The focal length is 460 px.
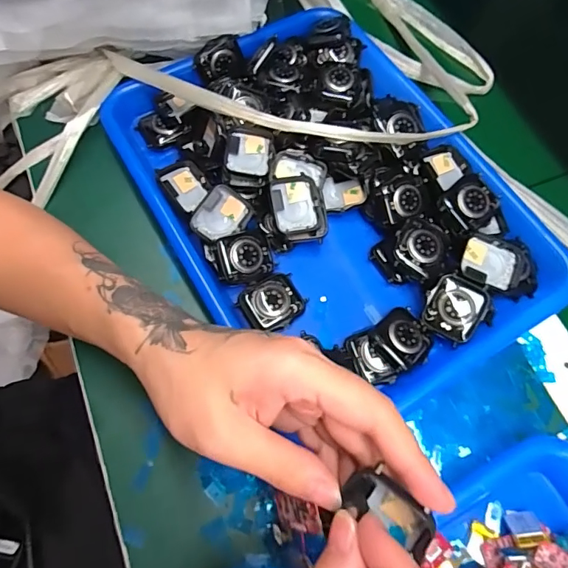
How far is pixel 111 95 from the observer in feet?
1.195

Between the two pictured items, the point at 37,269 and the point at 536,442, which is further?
the point at 536,442

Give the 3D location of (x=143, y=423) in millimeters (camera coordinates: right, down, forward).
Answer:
(-95, 93, 310)

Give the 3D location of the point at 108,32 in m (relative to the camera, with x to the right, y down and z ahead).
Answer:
(-0.145, -0.208, 0.351)

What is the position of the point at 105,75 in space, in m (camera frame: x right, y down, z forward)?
(-0.155, -0.181, 0.373)

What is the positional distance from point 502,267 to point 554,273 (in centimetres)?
3.8

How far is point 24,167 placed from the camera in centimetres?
36.4

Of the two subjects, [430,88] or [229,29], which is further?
[430,88]

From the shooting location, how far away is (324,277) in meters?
0.355

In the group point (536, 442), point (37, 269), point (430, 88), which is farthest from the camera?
point (430, 88)

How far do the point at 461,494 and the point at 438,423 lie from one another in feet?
0.147

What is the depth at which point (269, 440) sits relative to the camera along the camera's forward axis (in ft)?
0.696

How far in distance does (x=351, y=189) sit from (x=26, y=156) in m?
0.271

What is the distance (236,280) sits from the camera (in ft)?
1.091

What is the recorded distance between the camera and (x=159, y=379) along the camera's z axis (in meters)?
0.222

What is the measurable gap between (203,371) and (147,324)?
0.044m

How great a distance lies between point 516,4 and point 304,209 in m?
1.958

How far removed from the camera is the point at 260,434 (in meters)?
0.211

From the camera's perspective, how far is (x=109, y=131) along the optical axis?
35.6 cm

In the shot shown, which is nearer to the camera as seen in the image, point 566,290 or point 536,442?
point 536,442

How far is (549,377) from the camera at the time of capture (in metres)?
0.347

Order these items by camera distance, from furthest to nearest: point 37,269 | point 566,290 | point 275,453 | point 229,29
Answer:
point 229,29 > point 566,290 > point 37,269 > point 275,453

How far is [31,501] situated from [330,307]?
0.294 meters
